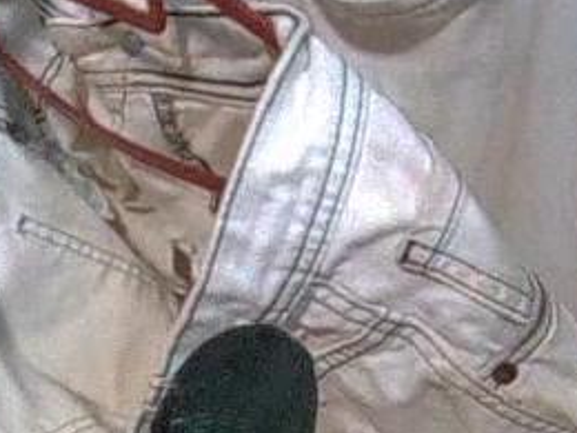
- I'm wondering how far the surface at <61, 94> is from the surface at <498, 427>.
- 0.23 m.
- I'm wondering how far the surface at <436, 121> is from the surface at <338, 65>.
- 0.13 m.
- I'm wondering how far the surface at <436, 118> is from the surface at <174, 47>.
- 0.11 m.
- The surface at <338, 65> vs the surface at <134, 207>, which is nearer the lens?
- The surface at <338, 65>.
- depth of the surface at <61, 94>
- 0.40 m.
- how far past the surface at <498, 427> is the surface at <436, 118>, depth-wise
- 0.09 m.
